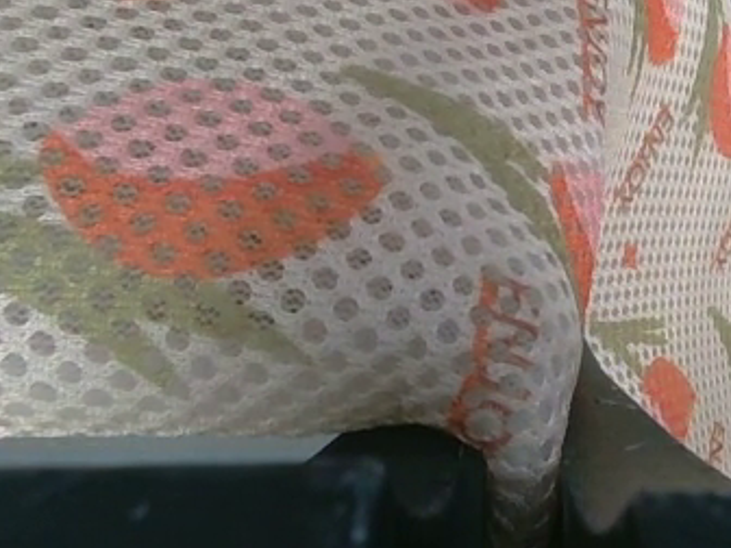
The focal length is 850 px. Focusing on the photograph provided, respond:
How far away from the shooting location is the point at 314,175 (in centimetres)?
8.6

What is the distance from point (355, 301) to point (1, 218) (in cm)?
3.3

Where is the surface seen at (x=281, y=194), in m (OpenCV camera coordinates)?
(-0.008, -0.008, 0.085)

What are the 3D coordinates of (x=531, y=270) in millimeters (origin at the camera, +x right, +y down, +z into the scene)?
(17, 0, 84)

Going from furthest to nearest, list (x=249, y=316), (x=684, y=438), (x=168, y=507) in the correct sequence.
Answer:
(x=684, y=438) → (x=249, y=316) → (x=168, y=507)

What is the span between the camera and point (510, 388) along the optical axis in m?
0.083

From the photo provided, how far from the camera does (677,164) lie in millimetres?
164

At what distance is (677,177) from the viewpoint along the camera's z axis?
165 millimetres

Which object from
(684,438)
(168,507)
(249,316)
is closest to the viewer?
(168,507)

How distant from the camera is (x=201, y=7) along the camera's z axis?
98 millimetres

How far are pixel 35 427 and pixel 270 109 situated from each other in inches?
1.46

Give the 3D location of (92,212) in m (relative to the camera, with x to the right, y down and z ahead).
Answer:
(-0.025, -0.006, 0.084)

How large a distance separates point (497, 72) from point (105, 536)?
74 millimetres

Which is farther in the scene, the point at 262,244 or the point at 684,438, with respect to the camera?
the point at 684,438

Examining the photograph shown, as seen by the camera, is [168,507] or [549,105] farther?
[549,105]

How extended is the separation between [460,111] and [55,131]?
1.60 inches

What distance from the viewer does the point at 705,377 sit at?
0.184 meters

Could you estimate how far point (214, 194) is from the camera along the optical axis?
8.5 centimetres

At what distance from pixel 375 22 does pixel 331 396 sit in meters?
0.044

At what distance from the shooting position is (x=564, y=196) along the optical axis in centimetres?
9.3

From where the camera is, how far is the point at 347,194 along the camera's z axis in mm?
86

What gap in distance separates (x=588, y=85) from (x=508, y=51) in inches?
0.49
